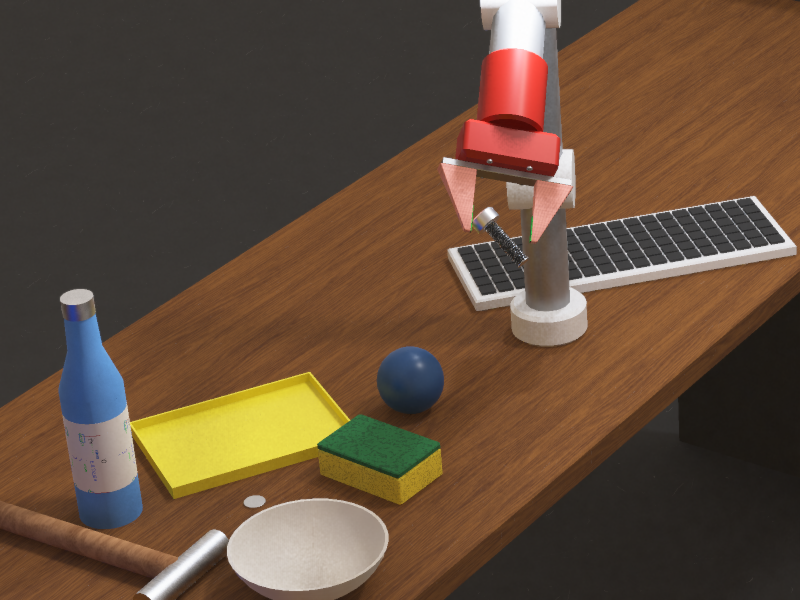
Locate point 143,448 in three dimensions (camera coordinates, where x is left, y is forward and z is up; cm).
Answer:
(25.1, 238.5, -14.5)

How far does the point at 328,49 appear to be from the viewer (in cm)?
524.0

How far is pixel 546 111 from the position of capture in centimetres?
239.9

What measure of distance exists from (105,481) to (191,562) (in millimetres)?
134

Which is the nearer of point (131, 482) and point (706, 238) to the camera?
point (131, 482)

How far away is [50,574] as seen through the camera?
221.9cm

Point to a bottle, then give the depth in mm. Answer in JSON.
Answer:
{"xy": [96, 421], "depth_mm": 2222}

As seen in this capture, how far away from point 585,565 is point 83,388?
4.656 ft

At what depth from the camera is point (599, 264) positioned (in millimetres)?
2627

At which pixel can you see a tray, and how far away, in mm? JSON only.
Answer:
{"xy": [238, 434], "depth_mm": 2403}

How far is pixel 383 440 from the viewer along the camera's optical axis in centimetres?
230.9

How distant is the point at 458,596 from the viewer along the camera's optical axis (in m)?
3.441

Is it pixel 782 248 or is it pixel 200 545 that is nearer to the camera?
pixel 200 545

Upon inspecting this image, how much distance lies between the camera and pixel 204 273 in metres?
4.369

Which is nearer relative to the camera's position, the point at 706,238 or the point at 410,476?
the point at 410,476

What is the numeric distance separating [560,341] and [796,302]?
1073 millimetres

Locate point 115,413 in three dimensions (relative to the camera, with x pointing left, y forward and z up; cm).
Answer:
(26.0, 222.9, -10.4)

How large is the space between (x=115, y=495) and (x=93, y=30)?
3303 millimetres

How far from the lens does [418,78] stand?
16.616ft
